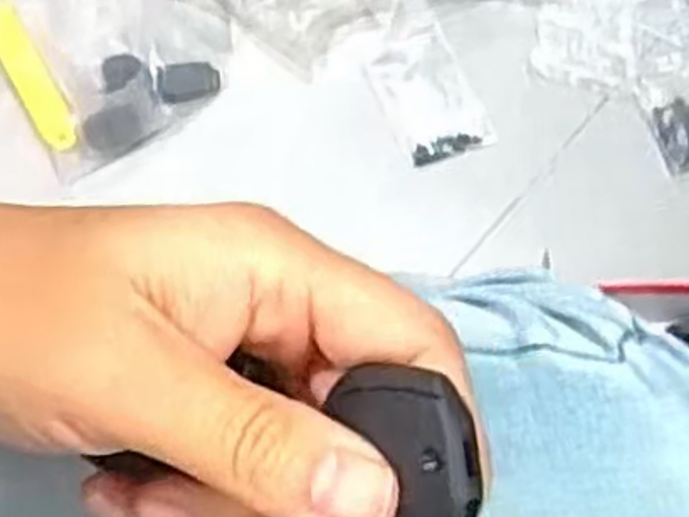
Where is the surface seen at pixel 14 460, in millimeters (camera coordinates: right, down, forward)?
(-83, 50, 258)

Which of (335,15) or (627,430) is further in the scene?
(335,15)

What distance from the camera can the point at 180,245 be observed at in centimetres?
18.1

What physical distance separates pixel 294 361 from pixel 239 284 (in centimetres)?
2.2

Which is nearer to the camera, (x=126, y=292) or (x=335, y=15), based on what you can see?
(x=126, y=292)

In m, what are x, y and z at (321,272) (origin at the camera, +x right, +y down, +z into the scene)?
(-0.004, 0.002, 0.187)

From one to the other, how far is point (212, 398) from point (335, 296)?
0.03m

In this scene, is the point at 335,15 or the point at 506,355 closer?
the point at 506,355

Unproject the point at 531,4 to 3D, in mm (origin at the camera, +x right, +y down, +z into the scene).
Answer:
(140, -191, 769)

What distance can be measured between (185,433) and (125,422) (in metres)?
0.01

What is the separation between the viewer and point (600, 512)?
0.25 metres

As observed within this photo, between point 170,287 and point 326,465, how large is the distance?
4.0 centimetres

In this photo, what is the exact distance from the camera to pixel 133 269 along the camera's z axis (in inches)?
7.01

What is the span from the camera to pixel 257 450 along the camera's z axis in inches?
6.98

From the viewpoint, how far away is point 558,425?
25.7cm

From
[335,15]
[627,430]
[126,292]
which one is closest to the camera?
[126,292]

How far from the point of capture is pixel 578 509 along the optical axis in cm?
24.7

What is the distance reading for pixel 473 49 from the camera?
0.76m

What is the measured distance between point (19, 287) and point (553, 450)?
0.445ft

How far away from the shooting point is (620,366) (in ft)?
0.91

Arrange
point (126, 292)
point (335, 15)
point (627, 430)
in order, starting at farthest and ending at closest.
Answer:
point (335, 15) → point (627, 430) → point (126, 292)

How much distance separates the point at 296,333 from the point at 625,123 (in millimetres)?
606

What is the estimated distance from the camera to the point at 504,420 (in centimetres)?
25.8
